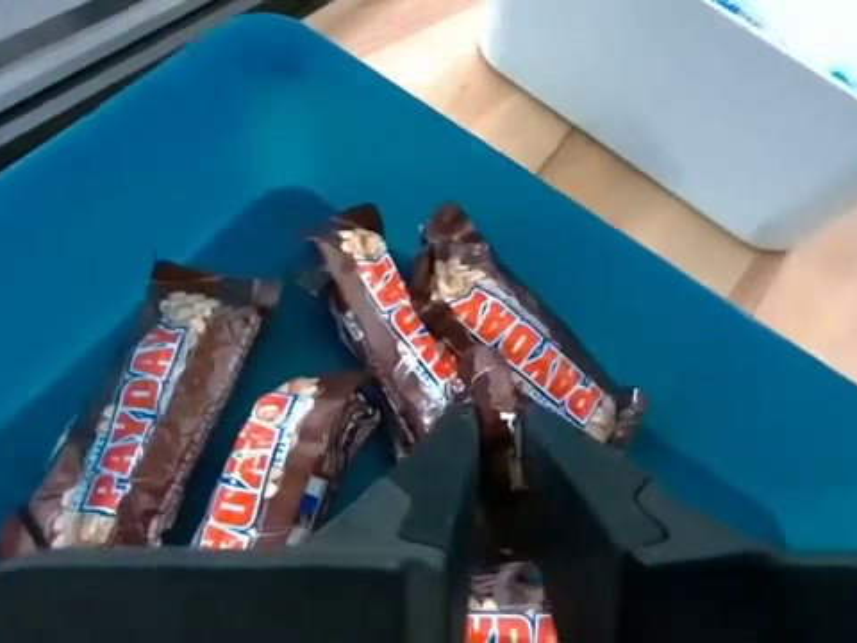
**Question:** In the camera image, which side of the dark brown-red candy bar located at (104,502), left or right, is the one nearer the gripper?
[a] left
[b] right
**Answer:** [b]

**Question:** From the camera's view, if a tape measure were pulled out from the gripper to reach the dark brown-red candy bar, which way would it extend, left or right?
[a] left
[b] right
**Answer:** [a]

